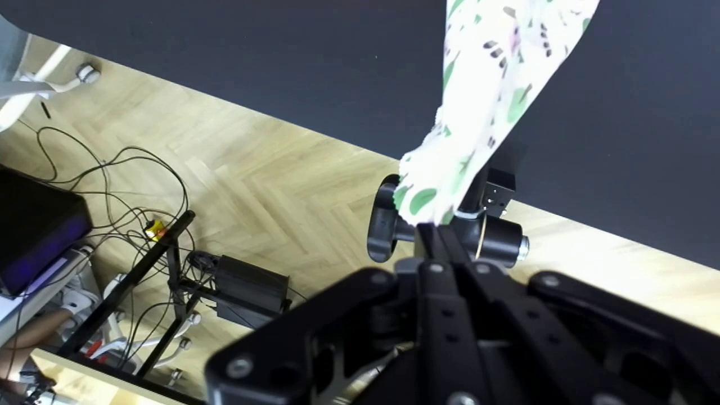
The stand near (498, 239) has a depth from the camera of 12.3 inches.
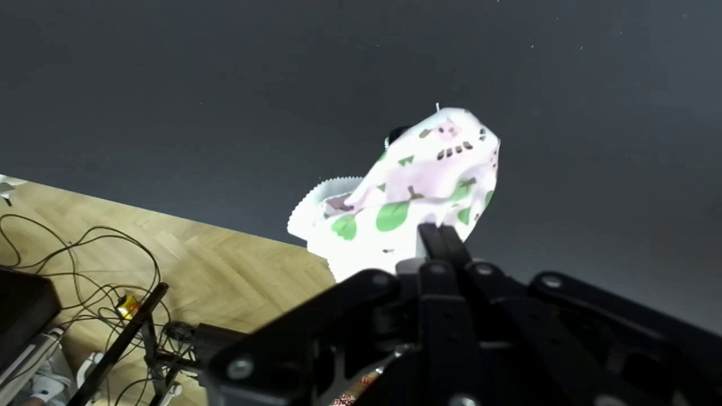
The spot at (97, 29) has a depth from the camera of 18.3 inches.
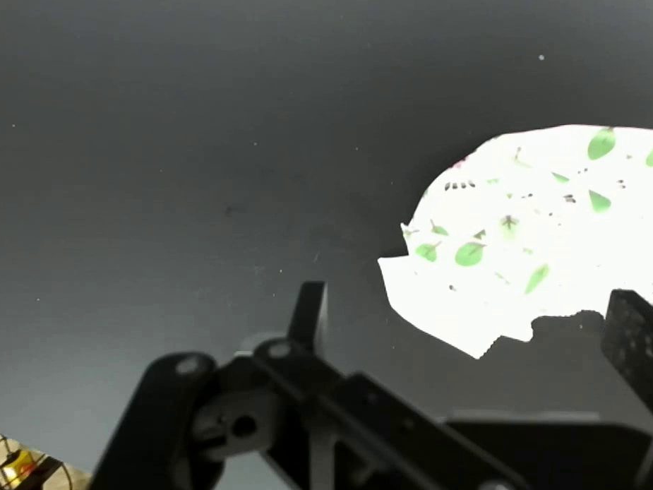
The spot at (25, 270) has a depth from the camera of 17.4 inches.
